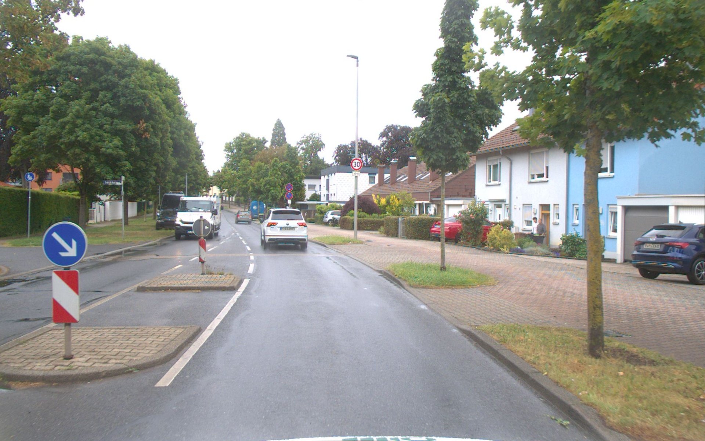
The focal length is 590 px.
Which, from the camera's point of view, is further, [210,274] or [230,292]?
[210,274]

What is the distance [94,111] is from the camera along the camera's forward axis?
3241 centimetres

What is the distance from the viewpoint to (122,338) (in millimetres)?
6036

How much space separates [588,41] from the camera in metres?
6.08

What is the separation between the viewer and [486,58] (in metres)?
7.22

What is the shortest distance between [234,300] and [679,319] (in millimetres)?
7459

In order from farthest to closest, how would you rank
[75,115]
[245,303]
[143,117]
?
[143,117], [75,115], [245,303]

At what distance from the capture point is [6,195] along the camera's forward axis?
2957 cm

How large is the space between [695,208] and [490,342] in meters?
16.0

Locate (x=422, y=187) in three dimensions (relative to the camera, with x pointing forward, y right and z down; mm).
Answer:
(49860, 5357, -2391)

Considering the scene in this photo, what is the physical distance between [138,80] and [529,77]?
92.0 feet

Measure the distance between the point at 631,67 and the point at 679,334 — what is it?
4.44 meters

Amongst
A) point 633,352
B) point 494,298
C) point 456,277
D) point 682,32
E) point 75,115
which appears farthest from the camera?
point 75,115

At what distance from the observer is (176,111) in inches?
1747

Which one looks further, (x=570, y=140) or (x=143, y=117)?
(x=143, y=117)

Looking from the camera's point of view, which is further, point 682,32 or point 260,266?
point 260,266

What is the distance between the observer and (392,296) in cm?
1165

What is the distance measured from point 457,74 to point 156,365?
36.0ft

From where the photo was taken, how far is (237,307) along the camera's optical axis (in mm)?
9826

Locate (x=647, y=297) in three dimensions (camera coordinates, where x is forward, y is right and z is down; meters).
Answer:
(11.55, 5.63, 1.50)

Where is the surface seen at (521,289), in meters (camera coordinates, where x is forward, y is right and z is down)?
(12.75, 3.51, 1.48)

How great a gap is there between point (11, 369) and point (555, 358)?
5373 millimetres

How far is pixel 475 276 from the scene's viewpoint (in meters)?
14.2
